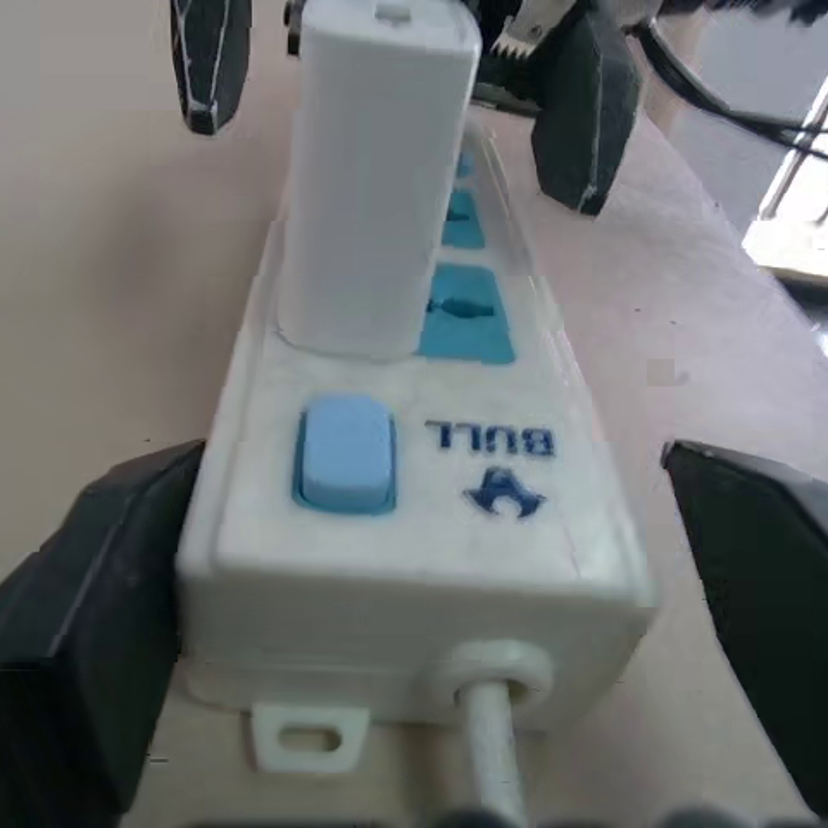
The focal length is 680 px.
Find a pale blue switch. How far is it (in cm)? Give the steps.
Location: (345, 452)
Edges: (295, 454), (395, 454)
Apparent span = 395 - 295 = 100 px
Real span ≈ 1.3 cm
Distance = focal length * real span / apparent span = 680 * 1.3 / 100 = 8.8 cm
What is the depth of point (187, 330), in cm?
16.3
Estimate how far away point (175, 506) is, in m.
0.086
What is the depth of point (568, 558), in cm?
8.2
